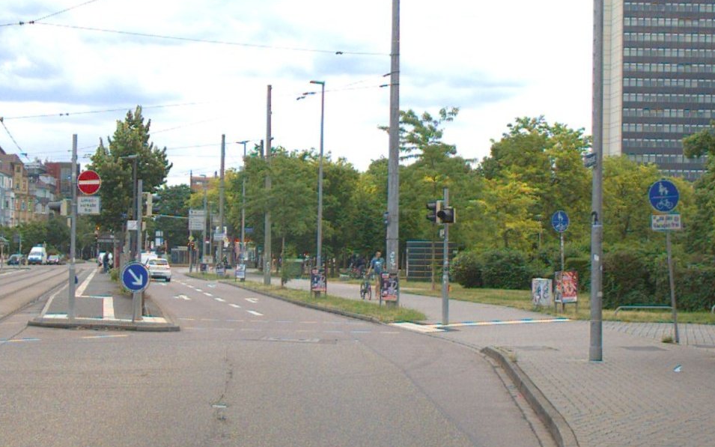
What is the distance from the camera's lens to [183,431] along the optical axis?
11.0 m

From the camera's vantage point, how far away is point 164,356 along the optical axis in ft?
64.5

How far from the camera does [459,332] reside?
2969 centimetres

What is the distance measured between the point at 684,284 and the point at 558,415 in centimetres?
2920

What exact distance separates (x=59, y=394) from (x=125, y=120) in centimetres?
3170

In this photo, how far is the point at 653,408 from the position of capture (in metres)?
12.9

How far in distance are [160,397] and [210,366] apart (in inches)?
183

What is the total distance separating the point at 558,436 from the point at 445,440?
1166 mm

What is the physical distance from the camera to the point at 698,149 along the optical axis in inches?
1913

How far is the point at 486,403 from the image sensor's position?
14.4 meters

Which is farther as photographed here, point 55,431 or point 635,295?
point 635,295

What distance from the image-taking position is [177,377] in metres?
16.2

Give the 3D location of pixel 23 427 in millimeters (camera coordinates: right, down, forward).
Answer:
(-3069, 1798, 10896)

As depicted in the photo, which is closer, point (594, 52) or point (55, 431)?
point (55, 431)

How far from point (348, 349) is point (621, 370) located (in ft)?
24.5

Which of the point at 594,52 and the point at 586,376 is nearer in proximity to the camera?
the point at 586,376

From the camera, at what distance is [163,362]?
18741 mm

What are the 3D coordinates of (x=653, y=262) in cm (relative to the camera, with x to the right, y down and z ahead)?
(981, 125, 4127)

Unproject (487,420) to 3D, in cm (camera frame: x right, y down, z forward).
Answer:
(135, 197, 1282)

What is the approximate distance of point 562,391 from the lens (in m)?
14.6

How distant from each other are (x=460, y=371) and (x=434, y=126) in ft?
135

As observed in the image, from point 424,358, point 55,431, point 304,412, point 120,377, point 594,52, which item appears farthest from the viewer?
point 424,358

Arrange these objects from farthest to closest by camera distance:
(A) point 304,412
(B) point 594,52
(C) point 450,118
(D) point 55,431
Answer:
(C) point 450,118, (B) point 594,52, (A) point 304,412, (D) point 55,431
